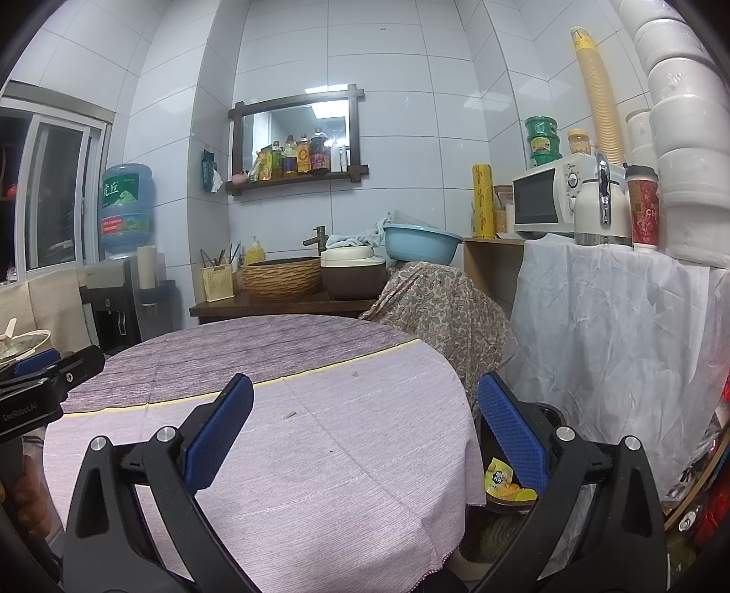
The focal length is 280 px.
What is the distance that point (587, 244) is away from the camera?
1.673 ft

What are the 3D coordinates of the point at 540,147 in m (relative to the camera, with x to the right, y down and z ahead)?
(0.672, -0.566, 0.821)

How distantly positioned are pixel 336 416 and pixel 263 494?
0.508 feet

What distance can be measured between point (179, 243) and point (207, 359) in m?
0.803

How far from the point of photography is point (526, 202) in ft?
2.992

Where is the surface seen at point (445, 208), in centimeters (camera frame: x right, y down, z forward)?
(41.6, -44.9, 140.2)

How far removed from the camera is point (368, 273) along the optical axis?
989mm

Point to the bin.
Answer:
(507, 484)

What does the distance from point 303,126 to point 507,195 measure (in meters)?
1.118

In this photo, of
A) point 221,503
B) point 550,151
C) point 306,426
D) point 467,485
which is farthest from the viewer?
point 550,151

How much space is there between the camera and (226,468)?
9.20 inches

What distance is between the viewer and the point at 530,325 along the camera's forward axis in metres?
0.711

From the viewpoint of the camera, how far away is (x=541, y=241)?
73.2 centimetres

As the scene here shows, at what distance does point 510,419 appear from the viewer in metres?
0.078

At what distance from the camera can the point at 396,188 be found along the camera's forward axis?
1384mm

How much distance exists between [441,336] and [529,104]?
45.49 inches

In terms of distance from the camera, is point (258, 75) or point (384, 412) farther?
point (258, 75)

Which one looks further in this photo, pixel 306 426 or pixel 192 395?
pixel 192 395
